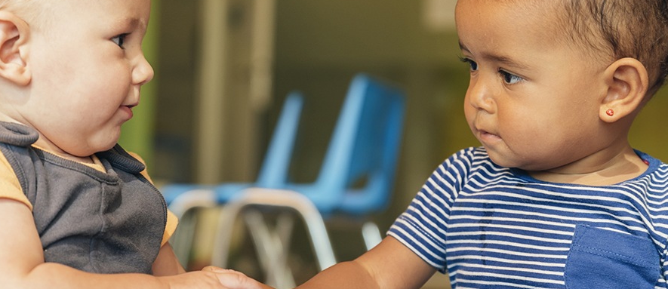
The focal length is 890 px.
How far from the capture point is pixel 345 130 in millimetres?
2591

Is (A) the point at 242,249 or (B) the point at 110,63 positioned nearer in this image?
(B) the point at 110,63

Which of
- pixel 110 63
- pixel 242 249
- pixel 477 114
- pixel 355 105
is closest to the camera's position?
pixel 110 63

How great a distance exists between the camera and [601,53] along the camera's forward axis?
867 mm

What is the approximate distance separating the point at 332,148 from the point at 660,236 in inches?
73.8

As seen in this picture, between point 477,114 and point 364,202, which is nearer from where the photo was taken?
point 477,114

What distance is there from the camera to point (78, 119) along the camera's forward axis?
0.72 metres

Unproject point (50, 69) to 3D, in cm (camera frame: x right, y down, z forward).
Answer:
(-22, -6, 71)

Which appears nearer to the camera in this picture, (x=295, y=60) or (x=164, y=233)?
(x=164, y=233)

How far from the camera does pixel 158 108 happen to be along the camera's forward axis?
415 cm

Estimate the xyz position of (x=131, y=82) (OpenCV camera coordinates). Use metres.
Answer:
(-0.17, -0.05, 0.75)

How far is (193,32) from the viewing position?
4.34m

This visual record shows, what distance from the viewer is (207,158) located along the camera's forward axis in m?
4.51

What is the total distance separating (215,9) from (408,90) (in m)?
1.07

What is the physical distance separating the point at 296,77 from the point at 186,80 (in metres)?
0.61

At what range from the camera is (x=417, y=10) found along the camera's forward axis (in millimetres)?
4529

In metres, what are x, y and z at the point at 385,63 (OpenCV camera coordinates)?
(0.27, -0.42, 4.60)

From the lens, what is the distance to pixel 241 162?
461cm

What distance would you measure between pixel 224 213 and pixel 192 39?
5.34 ft

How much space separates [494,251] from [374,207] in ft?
5.76

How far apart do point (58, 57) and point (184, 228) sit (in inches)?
118

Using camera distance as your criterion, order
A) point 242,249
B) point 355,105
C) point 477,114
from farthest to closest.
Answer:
1. point 242,249
2. point 355,105
3. point 477,114

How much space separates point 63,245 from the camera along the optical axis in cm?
69
